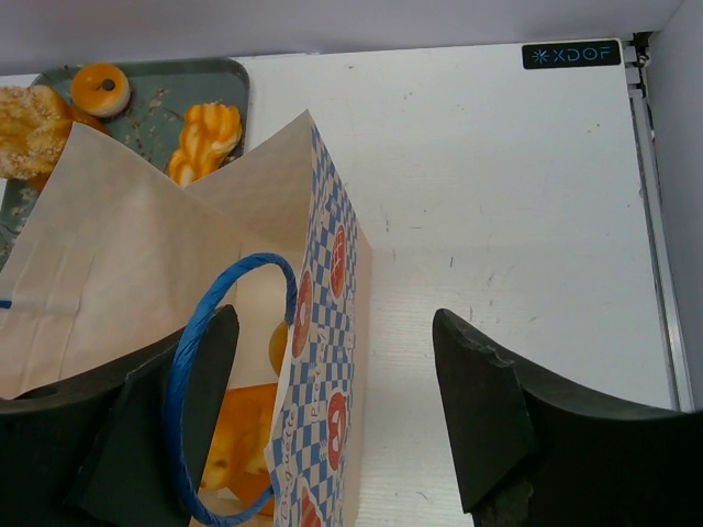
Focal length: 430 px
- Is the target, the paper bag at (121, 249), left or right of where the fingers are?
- Left
